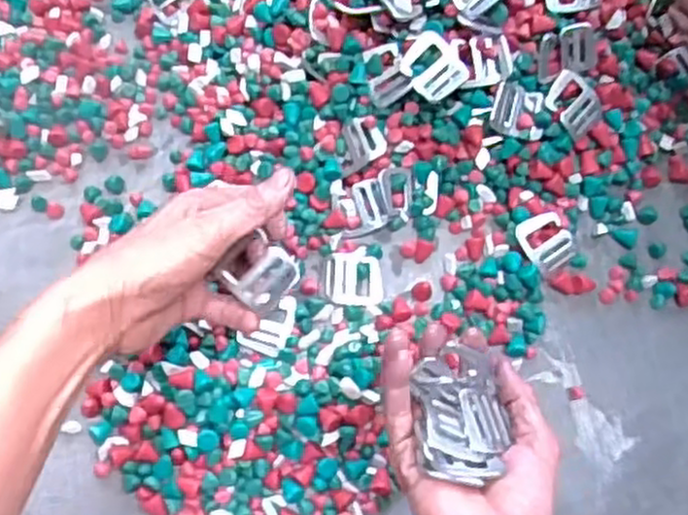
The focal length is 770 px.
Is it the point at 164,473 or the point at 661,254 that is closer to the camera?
the point at 164,473

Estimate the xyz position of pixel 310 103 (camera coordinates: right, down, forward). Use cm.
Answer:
(-2.5, -11.5, 57.8)

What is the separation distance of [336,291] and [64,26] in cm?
30.3

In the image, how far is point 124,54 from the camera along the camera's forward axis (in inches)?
23.76

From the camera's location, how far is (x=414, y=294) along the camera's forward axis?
1.843 ft

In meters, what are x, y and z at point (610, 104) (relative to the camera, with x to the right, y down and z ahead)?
(0.194, -0.111, 0.568)

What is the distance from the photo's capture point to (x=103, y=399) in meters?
0.522

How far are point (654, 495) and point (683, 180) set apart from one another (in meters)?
0.233

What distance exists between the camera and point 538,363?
552 millimetres

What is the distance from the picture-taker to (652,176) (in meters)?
0.586

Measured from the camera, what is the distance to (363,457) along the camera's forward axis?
0.522 meters

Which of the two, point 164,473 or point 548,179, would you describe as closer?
point 164,473

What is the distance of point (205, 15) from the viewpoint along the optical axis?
59.6 cm

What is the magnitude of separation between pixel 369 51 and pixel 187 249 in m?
0.262

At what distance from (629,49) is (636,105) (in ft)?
0.136

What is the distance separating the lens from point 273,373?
0.520 meters

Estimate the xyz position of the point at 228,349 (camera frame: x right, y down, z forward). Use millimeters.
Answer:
(-80, 64, 534)

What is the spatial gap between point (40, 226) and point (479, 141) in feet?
1.066

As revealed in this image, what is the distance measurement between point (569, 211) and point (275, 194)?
27.4 cm

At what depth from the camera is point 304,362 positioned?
0.533 m
